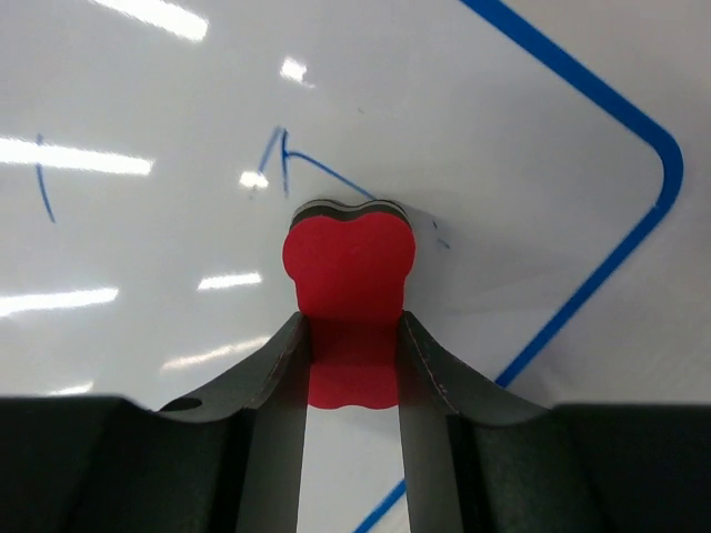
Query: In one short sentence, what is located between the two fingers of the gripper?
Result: A red object with a dark layer along one edge is between the gripper's fingers.
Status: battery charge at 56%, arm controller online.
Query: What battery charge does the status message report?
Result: 56%
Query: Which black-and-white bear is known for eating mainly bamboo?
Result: The giant panda
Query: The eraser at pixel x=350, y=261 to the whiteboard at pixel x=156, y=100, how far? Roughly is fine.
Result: distance from the eraser at pixel x=350, y=261 to the whiteboard at pixel x=156, y=100 is roughly 8 cm
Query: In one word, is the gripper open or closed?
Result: Closed
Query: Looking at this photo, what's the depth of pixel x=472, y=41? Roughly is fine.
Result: Pixel x=472, y=41 is at a depth of 13 cm.
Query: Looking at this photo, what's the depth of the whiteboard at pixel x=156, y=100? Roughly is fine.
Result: The whiteboard at pixel x=156, y=100 is at a depth of 14 cm.
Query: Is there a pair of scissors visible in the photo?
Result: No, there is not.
